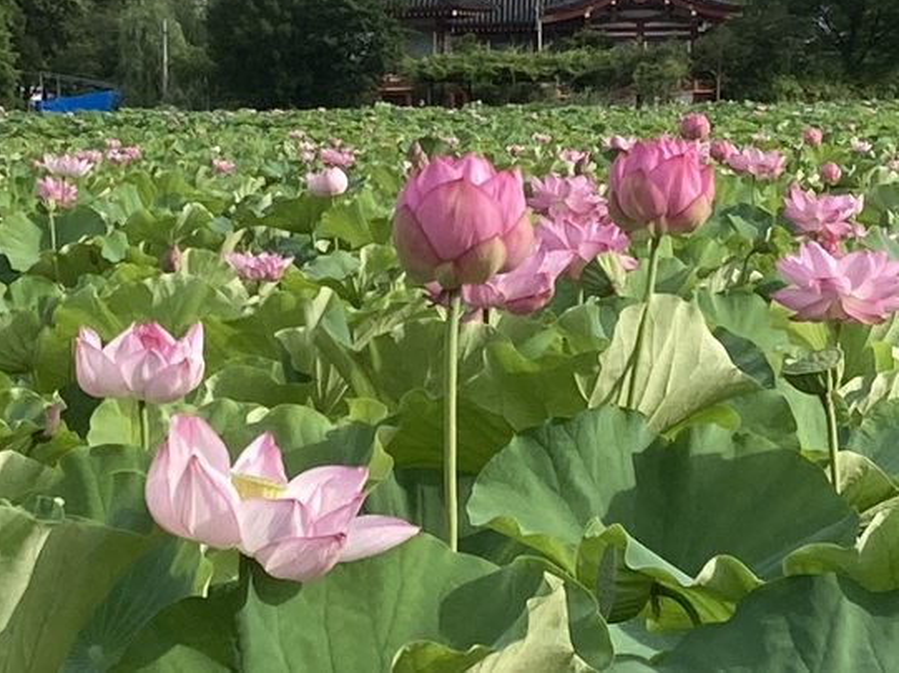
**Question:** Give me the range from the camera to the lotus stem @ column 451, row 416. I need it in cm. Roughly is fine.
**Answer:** Around 221cm.

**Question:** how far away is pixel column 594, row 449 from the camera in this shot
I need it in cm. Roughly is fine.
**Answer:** Around 223cm.

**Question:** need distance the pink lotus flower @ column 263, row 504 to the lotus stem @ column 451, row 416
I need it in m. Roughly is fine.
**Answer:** Around 0.21m.

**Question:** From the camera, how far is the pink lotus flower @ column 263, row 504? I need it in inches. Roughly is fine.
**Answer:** Around 85in.

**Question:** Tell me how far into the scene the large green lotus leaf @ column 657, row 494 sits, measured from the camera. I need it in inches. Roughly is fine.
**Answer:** Around 88in.

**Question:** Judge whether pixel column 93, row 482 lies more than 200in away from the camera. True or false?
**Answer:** False.

